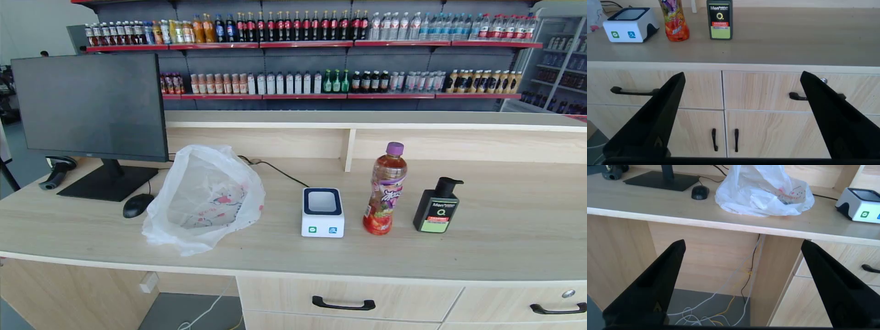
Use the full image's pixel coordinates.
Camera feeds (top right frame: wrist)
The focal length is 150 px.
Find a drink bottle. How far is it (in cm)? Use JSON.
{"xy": [674, 20], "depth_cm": 37.3}
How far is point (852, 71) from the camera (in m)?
0.334
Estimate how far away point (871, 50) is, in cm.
38.2
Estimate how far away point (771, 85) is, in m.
0.372
